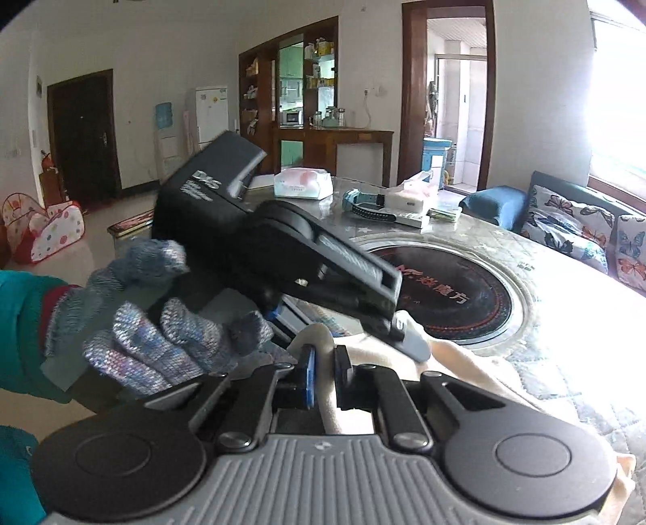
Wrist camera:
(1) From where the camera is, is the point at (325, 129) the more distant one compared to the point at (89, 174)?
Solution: No.
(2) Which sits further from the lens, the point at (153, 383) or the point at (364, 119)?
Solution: point at (364, 119)
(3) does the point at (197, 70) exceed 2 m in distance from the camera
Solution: Yes.
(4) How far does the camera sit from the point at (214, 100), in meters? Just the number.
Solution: 3.26
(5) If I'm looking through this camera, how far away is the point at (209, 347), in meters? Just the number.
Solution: 0.14
